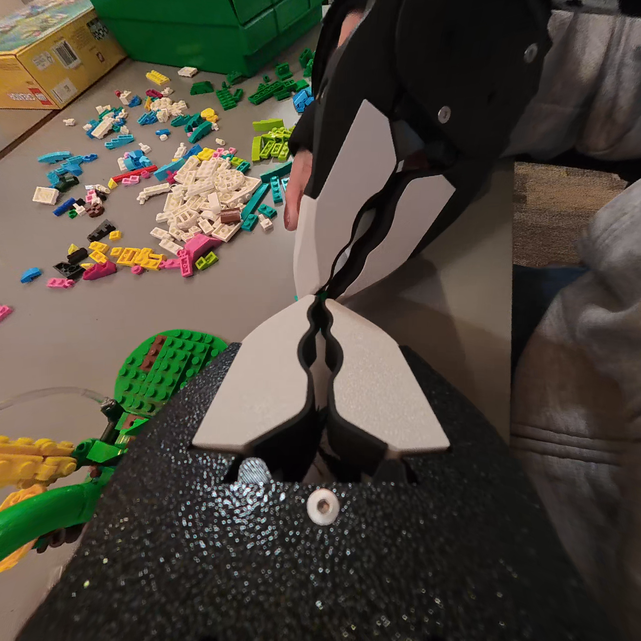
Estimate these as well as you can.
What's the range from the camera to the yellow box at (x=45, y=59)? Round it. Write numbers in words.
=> thirty-six centimetres
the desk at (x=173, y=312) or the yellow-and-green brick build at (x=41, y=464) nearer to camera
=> the yellow-and-green brick build
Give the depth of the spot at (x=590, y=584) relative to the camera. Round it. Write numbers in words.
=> fifteen centimetres
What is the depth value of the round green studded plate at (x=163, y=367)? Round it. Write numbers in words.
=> sixteen centimetres
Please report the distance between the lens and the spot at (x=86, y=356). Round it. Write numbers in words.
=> nineteen centimetres
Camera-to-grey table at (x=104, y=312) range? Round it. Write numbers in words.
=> twenty centimetres
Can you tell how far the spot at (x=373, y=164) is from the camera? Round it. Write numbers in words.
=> eleven centimetres
